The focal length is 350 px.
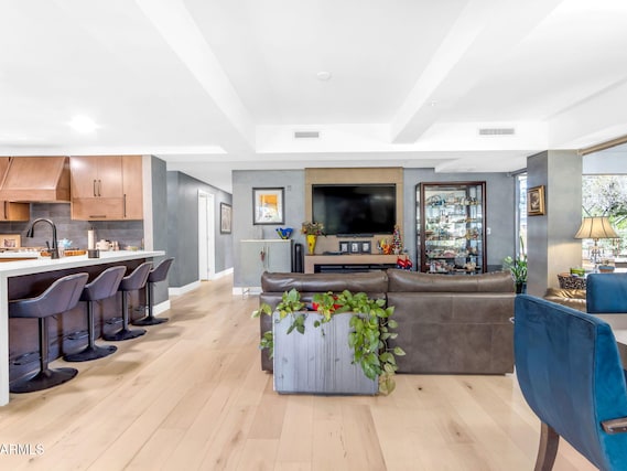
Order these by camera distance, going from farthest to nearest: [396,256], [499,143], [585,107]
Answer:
[396,256]
[499,143]
[585,107]

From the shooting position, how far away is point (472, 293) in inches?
107

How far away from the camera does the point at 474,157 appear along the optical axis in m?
5.04

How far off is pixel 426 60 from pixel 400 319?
6.97ft

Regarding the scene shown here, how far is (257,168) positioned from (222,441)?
498 centimetres

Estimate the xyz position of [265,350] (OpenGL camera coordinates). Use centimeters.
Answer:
(-38, -91, -279)

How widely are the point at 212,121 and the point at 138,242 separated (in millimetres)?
2685

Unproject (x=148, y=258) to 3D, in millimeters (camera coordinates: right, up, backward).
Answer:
(-2298, -323, -4909)

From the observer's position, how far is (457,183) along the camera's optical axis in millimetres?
6047

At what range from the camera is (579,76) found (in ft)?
10.6

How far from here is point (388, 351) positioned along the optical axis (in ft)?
8.75

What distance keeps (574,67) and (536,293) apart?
309 centimetres

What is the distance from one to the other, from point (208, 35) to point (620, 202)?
7353 mm

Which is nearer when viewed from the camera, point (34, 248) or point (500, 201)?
point (34, 248)

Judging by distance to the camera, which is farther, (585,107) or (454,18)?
(585,107)

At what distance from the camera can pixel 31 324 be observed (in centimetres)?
290

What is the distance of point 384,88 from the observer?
3506mm

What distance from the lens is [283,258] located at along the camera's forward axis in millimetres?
6241

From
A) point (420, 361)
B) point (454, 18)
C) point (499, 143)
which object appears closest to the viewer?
point (454, 18)

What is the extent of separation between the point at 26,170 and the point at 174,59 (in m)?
4.27

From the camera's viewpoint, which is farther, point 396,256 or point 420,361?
point 396,256

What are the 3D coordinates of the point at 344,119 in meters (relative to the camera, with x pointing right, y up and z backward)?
(0.40, 1.48, -4.49)

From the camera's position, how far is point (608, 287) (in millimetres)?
1915
